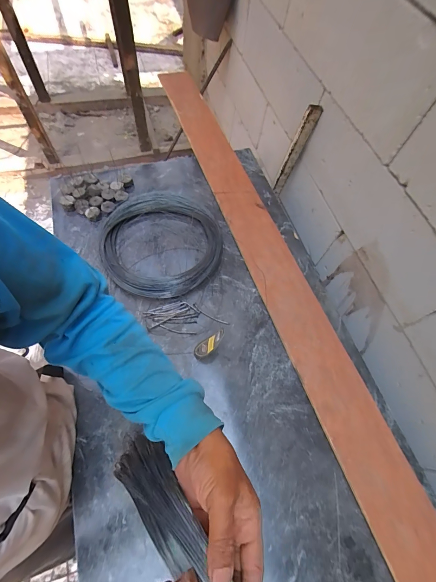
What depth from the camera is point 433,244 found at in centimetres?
53.2

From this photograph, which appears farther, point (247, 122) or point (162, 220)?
point (247, 122)

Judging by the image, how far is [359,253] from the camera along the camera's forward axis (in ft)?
2.38

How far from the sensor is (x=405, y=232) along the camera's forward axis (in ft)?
1.94

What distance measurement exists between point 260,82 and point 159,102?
1286 mm

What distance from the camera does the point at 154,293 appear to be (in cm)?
61.8

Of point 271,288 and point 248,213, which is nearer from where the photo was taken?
point 271,288

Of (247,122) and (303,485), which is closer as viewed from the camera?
(303,485)

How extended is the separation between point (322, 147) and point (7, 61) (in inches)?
55.65

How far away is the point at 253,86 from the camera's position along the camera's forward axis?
3.440 feet

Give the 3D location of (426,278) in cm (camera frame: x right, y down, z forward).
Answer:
(42.4, -2.6, 56.4)

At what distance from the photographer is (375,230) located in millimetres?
670

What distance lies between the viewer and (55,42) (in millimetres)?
1961

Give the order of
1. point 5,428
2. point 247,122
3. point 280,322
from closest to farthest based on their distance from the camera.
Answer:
point 5,428
point 280,322
point 247,122

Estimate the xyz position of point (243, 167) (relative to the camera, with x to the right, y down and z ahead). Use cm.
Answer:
(7.8, -37.6, 84.8)

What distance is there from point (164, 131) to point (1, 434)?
6.787ft

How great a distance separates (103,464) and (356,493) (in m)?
0.45

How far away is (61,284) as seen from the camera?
307mm

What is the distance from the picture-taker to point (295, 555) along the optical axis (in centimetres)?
45.3

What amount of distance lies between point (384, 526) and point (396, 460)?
0.11m

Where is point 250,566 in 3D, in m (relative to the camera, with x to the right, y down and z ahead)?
(0.028, 0.243, 0.245)

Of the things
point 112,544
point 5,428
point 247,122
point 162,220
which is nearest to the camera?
point 5,428

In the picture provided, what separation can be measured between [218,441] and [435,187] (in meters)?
0.56
